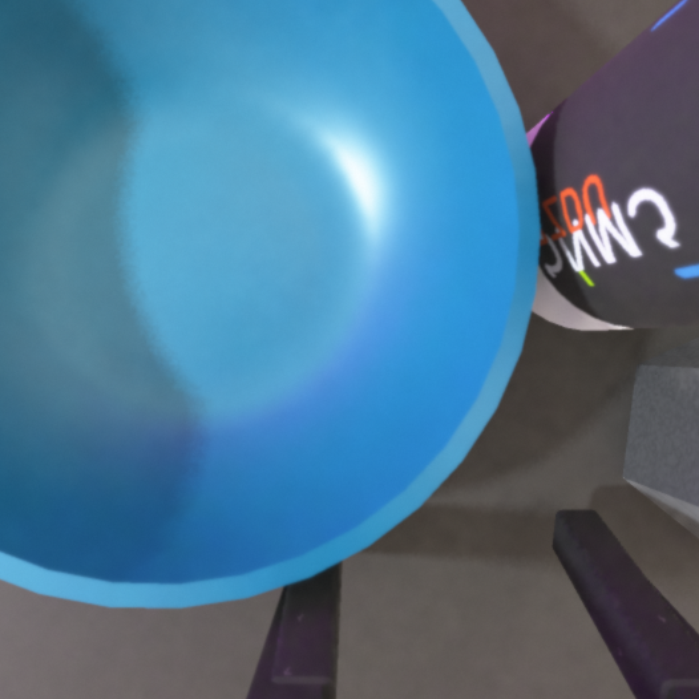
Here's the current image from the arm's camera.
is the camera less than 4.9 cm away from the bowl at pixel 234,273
nope
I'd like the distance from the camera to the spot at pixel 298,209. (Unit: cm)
Estimated at 9.4 cm.
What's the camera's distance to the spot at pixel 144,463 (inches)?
Looks like 3.3 in.
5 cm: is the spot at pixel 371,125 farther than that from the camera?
yep
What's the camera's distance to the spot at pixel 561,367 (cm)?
About 10.5 cm from the camera.
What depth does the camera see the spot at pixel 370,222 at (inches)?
Approximately 3.7 in.
